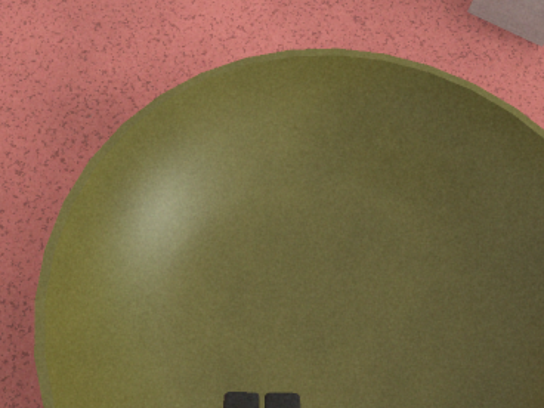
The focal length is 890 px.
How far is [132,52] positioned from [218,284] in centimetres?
10.7

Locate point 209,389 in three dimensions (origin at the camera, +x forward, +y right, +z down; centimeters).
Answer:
(29.3, -2.1, 6.1)

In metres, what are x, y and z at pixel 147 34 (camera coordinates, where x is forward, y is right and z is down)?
(0.359, -0.051, -0.069)

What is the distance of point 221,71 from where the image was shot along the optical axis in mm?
302

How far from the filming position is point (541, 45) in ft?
1.241

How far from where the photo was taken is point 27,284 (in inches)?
12.04

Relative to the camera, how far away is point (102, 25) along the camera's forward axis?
35.9 centimetres

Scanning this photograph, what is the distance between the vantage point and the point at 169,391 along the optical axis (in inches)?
11.31

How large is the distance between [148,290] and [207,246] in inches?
1.12

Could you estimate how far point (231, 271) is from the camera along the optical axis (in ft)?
1.026

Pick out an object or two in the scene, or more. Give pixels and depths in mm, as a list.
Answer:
- bowl [357, 300]: 314 mm

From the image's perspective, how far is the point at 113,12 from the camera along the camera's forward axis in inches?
14.27

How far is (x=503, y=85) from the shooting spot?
0.369 m
